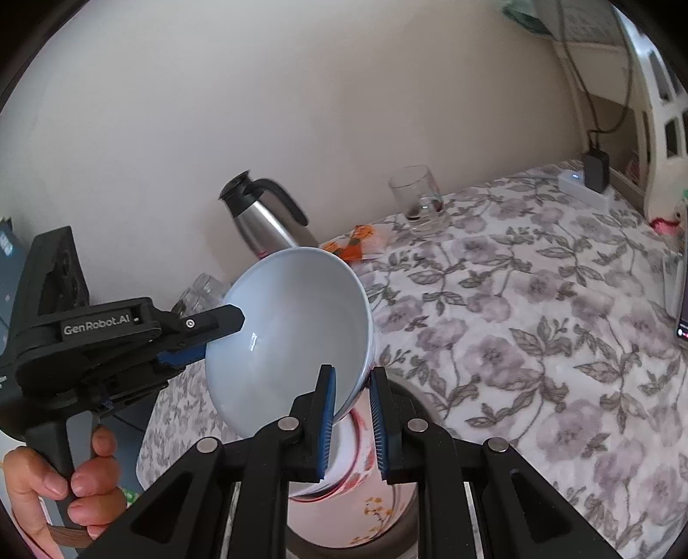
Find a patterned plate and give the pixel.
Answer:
(357, 487)

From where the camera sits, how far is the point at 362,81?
427 millimetres

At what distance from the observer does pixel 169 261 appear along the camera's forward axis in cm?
83.1

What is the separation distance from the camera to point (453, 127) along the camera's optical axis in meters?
0.459

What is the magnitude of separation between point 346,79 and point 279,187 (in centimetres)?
26.7

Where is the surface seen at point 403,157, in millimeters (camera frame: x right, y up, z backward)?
(126, 267, -527)

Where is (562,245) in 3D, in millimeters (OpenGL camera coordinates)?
(320, 59, -294)

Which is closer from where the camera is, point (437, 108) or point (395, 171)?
point (437, 108)

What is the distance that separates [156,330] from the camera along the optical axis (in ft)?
0.322

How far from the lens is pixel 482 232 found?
1.318ft

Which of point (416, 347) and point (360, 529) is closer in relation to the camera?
point (360, 529)

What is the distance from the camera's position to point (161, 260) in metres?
0.833

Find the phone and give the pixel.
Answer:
(684, 301)

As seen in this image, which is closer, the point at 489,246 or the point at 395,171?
the point at 489,246

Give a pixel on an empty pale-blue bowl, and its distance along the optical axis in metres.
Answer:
(296, 327), 0.177 metres

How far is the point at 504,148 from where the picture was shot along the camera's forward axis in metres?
0.455

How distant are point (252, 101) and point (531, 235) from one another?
605 mm

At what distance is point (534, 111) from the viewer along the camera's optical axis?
0.376 meters

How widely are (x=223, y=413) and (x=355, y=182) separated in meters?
0.549

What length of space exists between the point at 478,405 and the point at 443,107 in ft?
1.742
